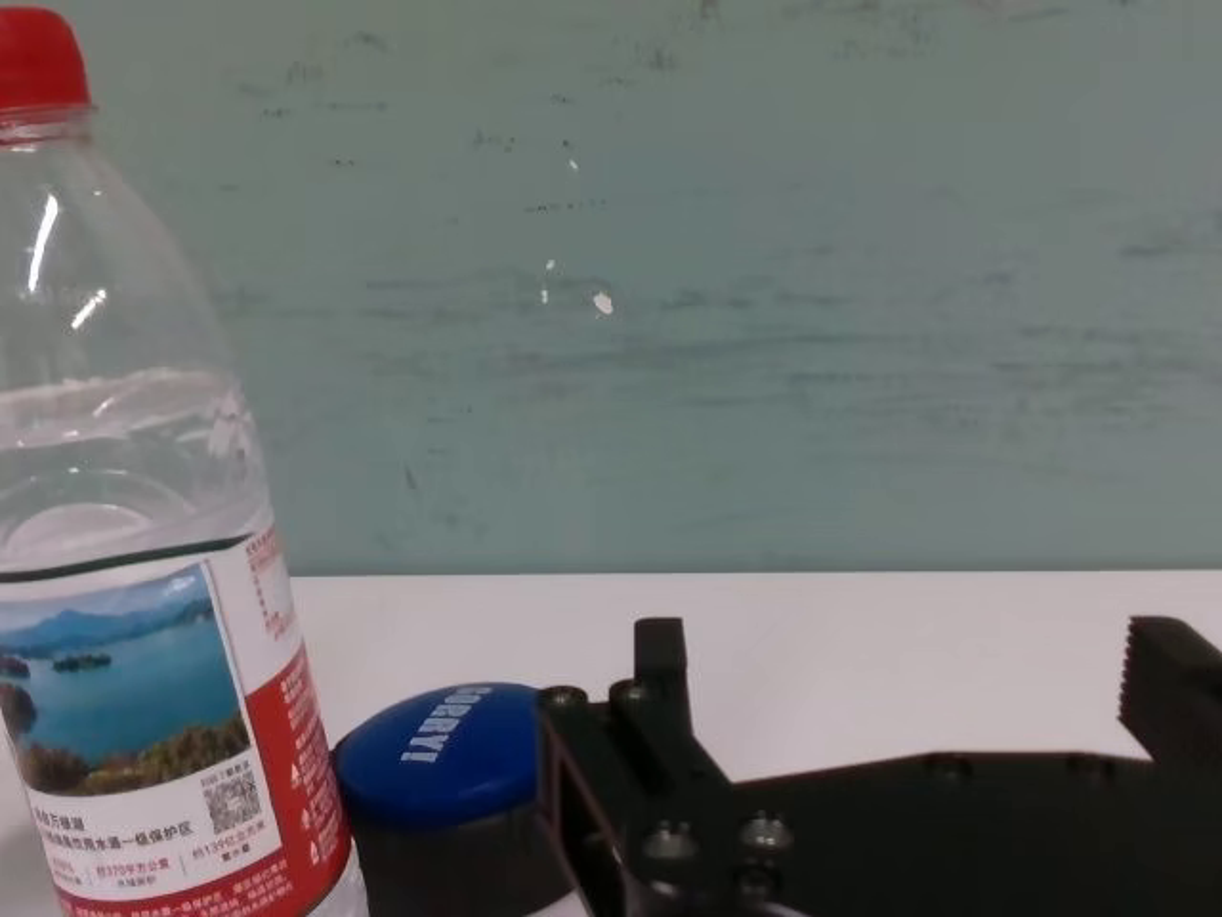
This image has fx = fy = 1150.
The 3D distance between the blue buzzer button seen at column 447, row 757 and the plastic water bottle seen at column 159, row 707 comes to 10 centimeters.
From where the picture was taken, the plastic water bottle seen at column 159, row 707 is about 23 centimeters away.
